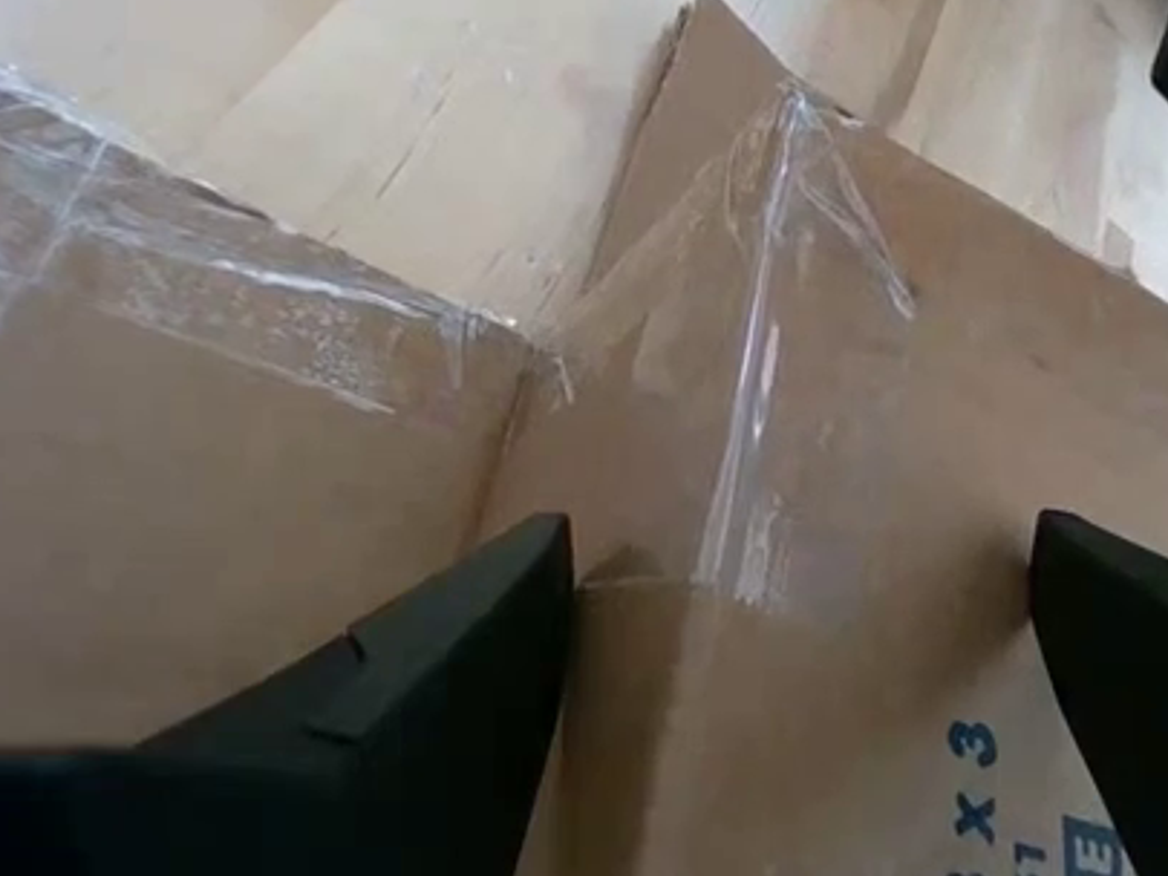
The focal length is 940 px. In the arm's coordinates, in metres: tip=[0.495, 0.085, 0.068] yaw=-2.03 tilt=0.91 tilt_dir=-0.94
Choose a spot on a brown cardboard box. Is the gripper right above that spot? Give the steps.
Brown cardboard box: at (157, 425)
Where the gripper would land: (810, 554)
Offset right in the picture ≈ -0.071 m
Offset up in the picture ≈ 0.028 m
Picture right, in the arm's axes = (cos(yaw), sin(yaw)) = (cos(-2.03), sin(-2.03)) = (-0.443, -0.896)
Picture up, in the arm's axes = (-sin(yaw), cos(yaw)) = (0.896, -0.443)
Move = offset right · picture right + offset up · picture up = -0.071 · (-0.443, -0.896) + 0.028 · (0.896, -0.443) = (0.057, 0.051) m
Goal = tip + move = (0.495, 0.085) + (0.057, 0.051) = (0.552, 0.136) m
Length of the move = √(0.057² + 0.051²) = 0.076 m
Lined up (within 0.02 m)? 0.076 ≥ 0.02, so no
